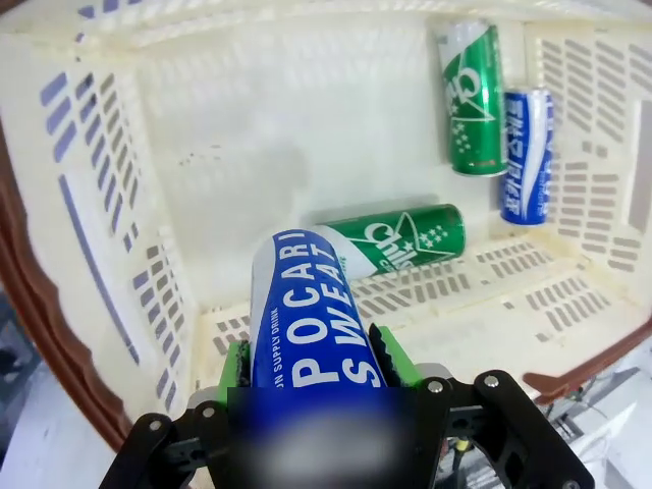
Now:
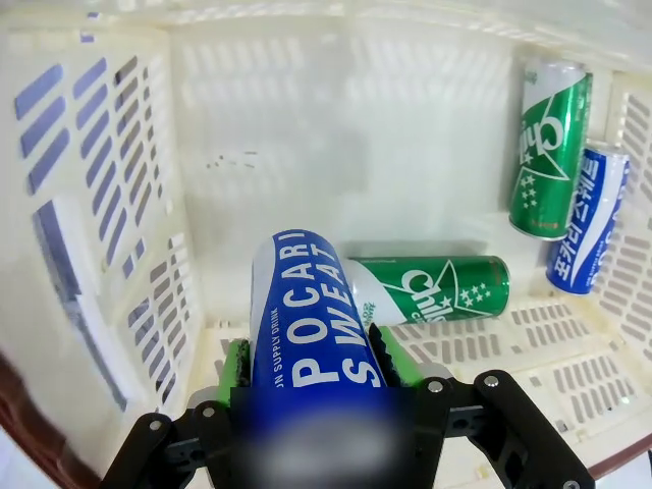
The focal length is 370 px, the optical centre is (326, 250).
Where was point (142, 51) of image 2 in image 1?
[116, 70]
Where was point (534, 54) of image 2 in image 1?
[444, 20]
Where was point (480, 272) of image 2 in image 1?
[435, 218]
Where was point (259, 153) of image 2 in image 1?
[222, 145]
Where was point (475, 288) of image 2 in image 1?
[432, 231]
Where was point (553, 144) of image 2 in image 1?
[473, 91]
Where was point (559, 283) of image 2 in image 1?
[513, 219]
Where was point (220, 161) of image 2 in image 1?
[191, 157]
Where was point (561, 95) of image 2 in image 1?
[471, 48]
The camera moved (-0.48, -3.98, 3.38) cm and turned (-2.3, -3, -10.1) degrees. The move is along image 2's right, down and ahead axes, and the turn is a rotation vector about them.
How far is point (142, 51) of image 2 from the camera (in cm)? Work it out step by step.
Same point in image 1: (116, 70)
Lens distortion: too large to triangulate
Depth by eye ~ 16.1 cm
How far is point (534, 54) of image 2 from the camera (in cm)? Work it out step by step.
Same point in image 1: (444, 20)
Lens distortion: too large to triangulate
Depth by eye ~ 22.0 cm
